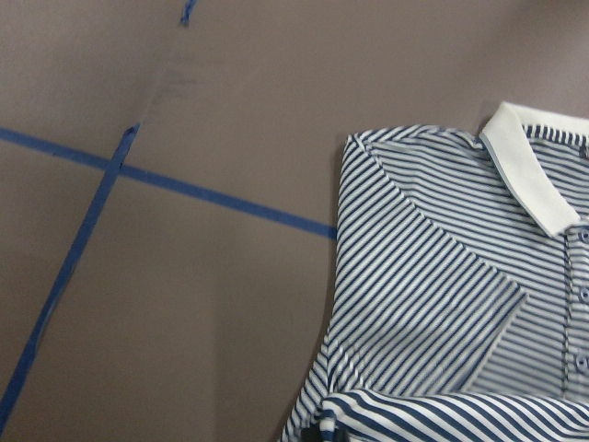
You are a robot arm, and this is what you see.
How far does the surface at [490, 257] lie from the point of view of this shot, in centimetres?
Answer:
34.3 cm
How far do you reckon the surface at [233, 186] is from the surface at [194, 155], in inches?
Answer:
1.7 in
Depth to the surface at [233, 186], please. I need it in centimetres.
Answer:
34.6 cm
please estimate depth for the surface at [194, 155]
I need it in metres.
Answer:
0.351 m
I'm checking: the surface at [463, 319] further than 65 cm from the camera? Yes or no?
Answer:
No
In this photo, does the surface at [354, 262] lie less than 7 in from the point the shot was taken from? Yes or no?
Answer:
No
